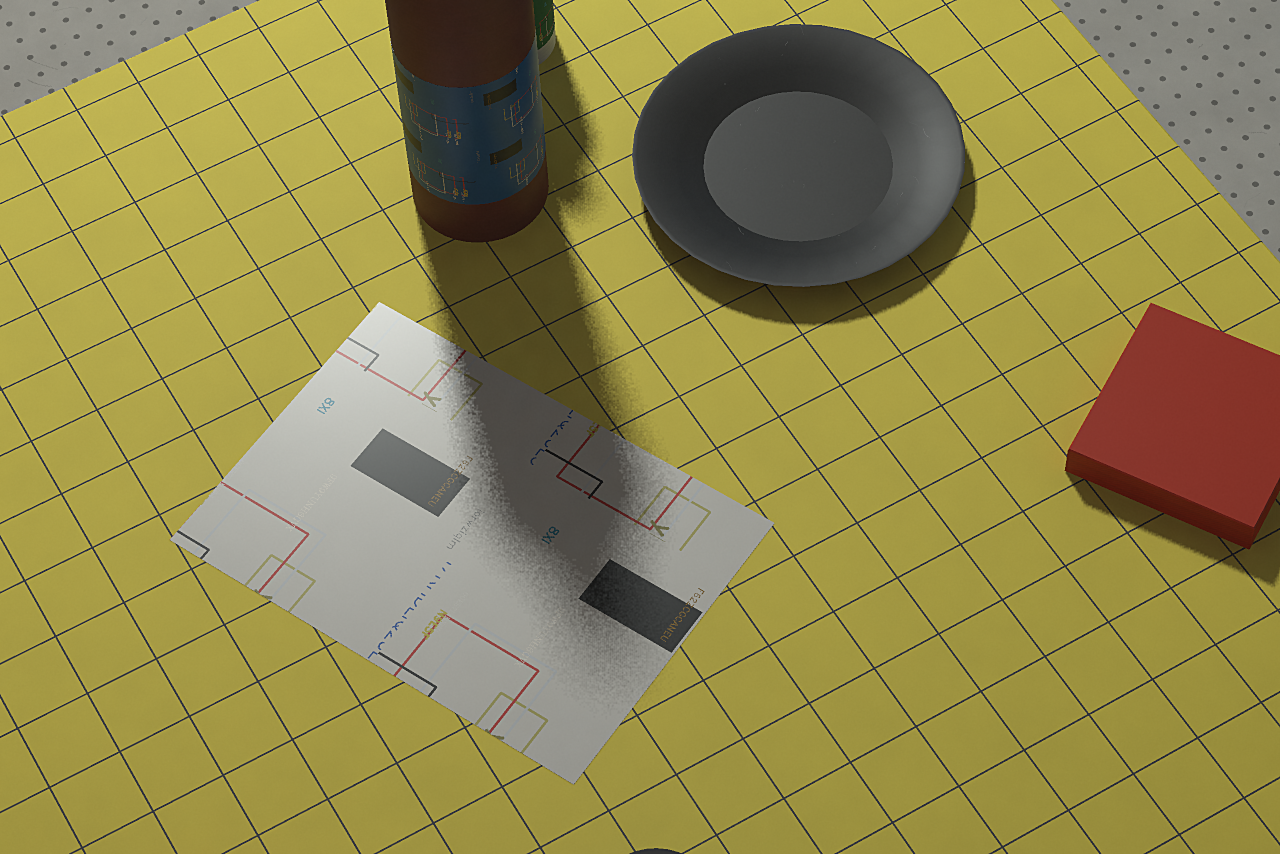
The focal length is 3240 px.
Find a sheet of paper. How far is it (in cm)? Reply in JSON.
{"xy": [475, 539], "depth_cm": 194.4}
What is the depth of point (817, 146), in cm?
209.6
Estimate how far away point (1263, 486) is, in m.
1.920
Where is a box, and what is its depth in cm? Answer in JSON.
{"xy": [1188, 427], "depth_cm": 194.5}
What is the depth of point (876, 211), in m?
2.065
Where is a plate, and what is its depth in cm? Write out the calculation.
Location: (798, 155)
Edges: (632, 155), (964, 155)
Size in pixels = 964 - 632 = 332 px
Physical size: about 21.2 cm
Distance = focal length * physical size / size in pixels = 3240 * 21.2 / 332 = 206.9 cm
